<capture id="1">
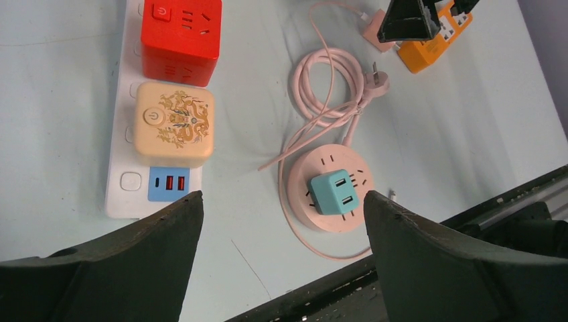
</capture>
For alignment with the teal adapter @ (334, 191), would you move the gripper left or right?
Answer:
right
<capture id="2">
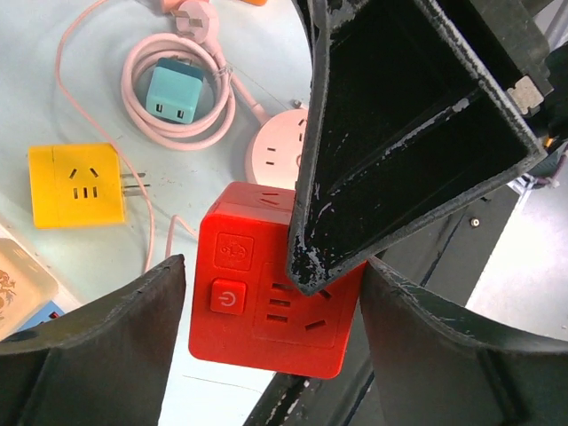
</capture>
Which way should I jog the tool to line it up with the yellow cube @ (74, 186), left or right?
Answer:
left
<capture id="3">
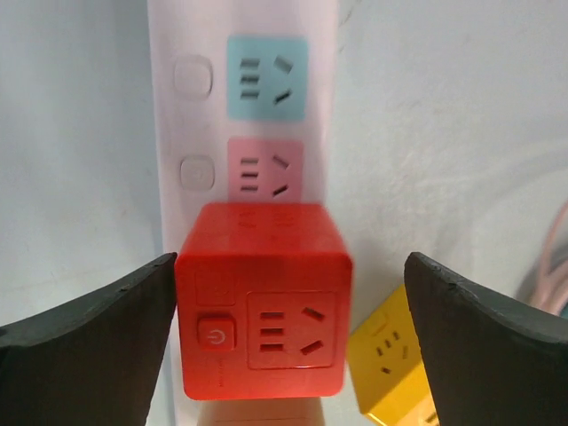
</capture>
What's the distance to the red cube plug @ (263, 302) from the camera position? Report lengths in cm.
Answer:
12
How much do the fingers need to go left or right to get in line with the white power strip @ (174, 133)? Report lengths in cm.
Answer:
5 left
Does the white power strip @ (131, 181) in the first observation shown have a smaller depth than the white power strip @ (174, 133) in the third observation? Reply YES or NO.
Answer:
NO
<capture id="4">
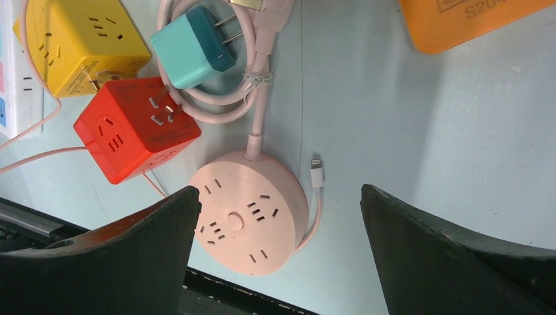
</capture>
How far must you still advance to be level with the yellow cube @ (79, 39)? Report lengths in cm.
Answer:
10
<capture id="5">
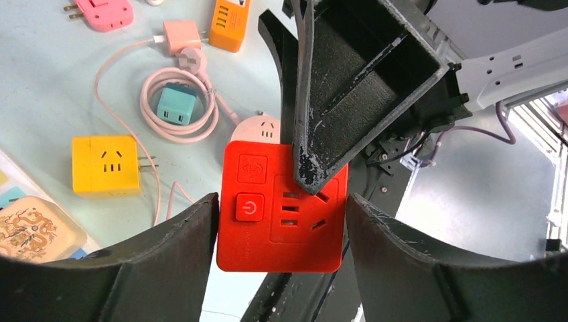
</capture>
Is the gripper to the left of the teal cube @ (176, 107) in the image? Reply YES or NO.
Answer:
NO
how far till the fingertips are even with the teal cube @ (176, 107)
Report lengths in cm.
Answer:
20
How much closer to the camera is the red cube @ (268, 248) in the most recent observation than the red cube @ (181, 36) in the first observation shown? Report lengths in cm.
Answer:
10
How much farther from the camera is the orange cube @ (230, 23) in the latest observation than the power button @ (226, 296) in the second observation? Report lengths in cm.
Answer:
29
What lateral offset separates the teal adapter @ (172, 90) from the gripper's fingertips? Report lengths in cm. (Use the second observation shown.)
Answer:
8 left
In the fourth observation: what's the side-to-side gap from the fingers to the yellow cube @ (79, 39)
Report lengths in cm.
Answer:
14 left
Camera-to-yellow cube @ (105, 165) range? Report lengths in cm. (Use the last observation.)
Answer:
29
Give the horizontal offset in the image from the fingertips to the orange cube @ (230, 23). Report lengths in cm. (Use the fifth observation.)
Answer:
8 left
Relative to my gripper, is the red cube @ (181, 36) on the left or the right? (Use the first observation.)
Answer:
left
